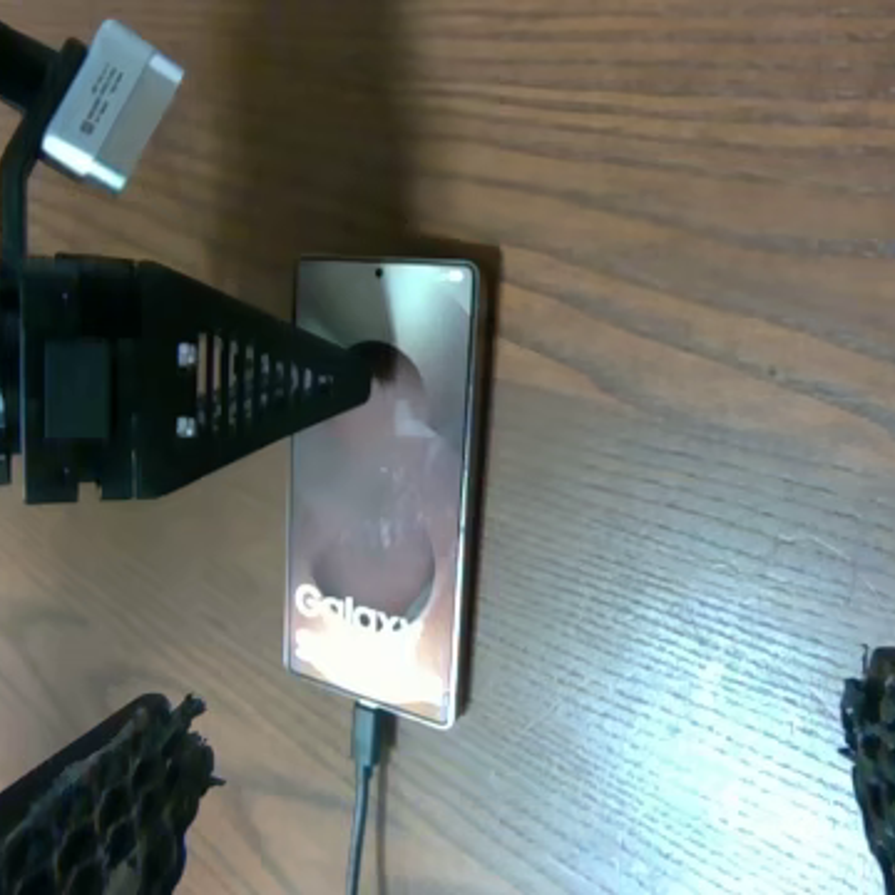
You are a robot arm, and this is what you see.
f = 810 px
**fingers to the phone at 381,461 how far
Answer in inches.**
Around 7.8 in, I'd say.

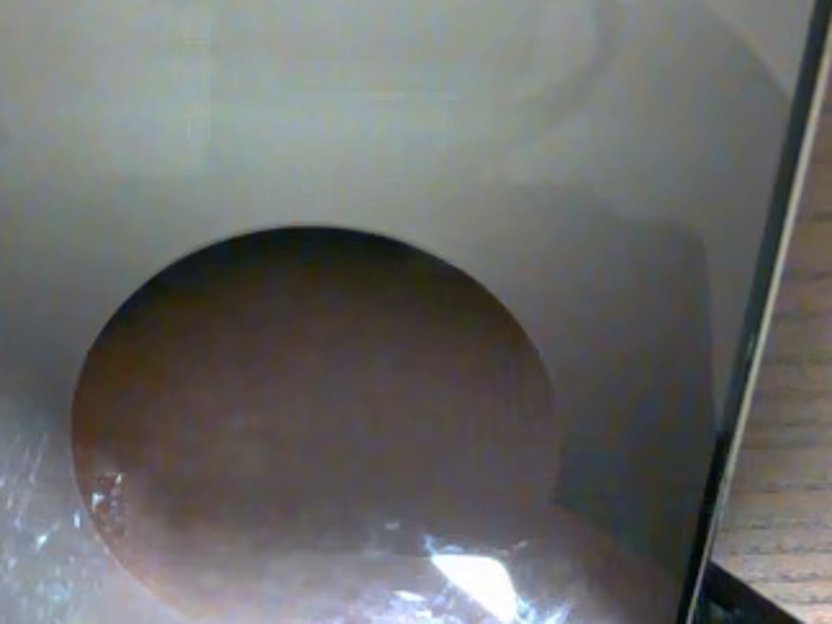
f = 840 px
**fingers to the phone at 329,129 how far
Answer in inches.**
Around 2.2 in, I'd say.

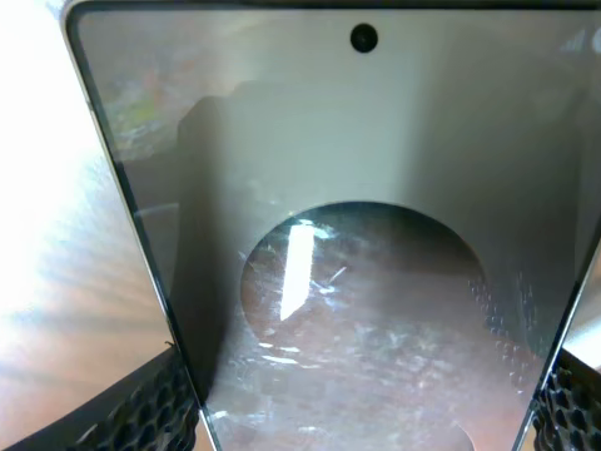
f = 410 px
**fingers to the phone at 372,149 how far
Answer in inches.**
Around 2.0 in, I'd say.

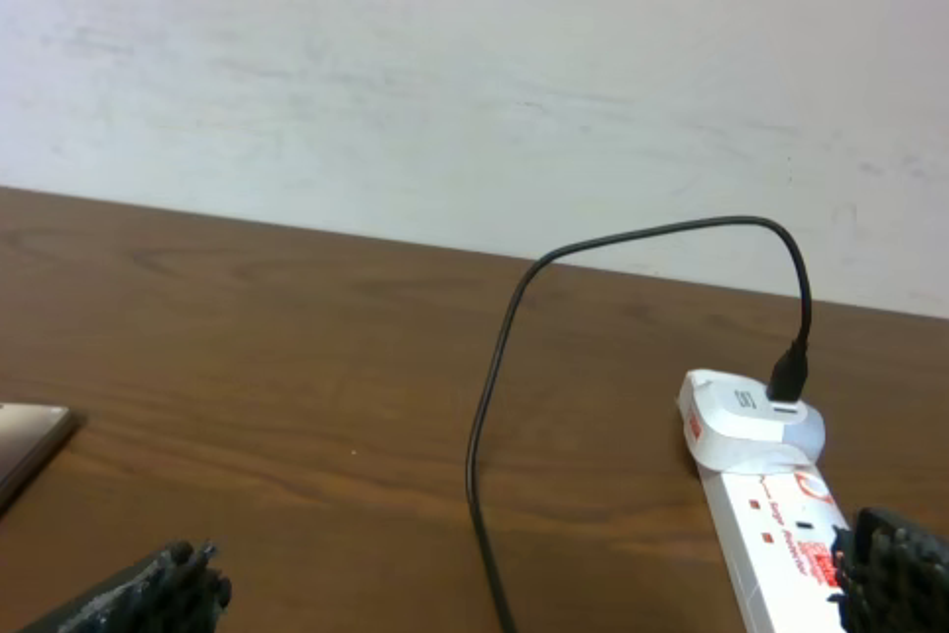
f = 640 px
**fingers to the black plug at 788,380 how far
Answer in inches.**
Around 11.6 in, I'd say.

